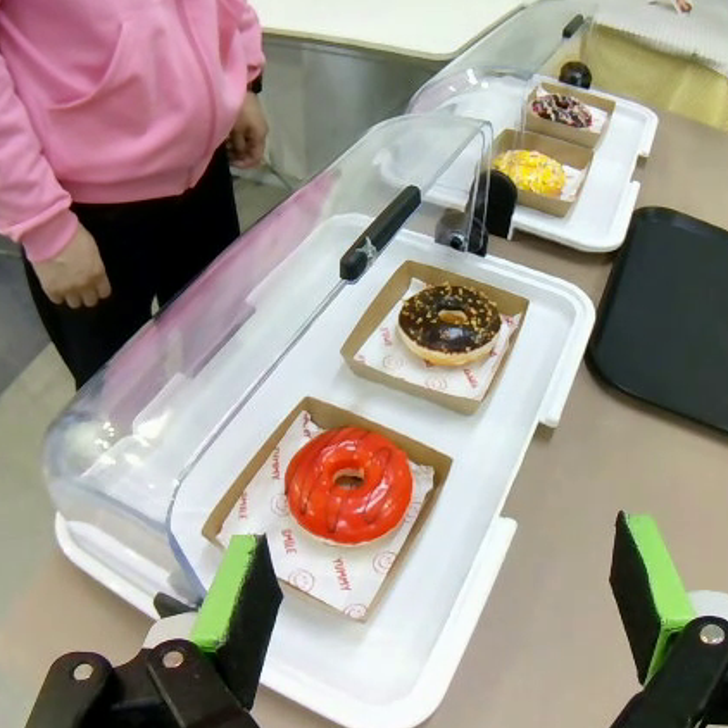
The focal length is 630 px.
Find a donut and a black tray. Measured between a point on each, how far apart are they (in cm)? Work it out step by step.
Donut: at (347, 480), depth ~ 45.4 cm
Black tray: at (708, 333), depth ~ 61.6 cm
Gap in the image plane ~ 38.9 cm
Depth gap = 61.6 - 45.4 = 16.2 cm
Straight-line distance = sqrt(gap in the image plane**2 + depth gap**2) = sqrt(38.9**2 + 16.2**2) = 42.1 cm
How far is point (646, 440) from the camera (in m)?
0.519
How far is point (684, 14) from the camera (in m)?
1.812
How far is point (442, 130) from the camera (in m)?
0.510
